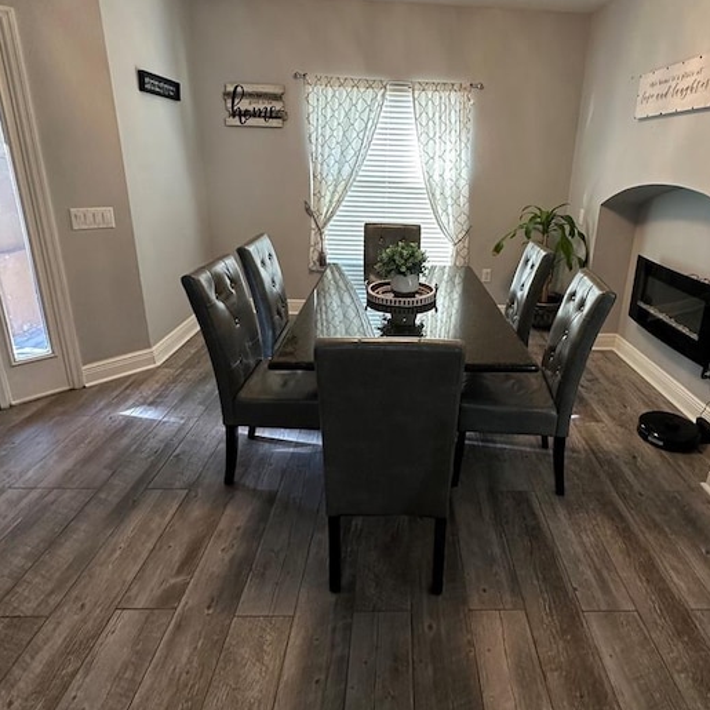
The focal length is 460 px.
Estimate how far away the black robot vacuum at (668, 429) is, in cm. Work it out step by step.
Edges: (637, 421), (701, 442)
Physical size ≈ 36.7 cm
Apparent size = sqrt((701 - 637)^2 + (442 - 421)^2) = 67 px
Distance from the camera = focal length * physical size / apparent size = 460 * 36.7 / 67 = 252.0 cm
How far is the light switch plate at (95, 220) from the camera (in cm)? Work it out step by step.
Edges: (70, 220), (114, 217)
Physical size ≈ 26.9 cm
Apparent size = sqrt((114 - 70)^2 + (220 - 217)^2) = 44 px
Distance from the camera = focal length * physical size / apparent size = 460 * 26.9 / 44 = 281.2 cm
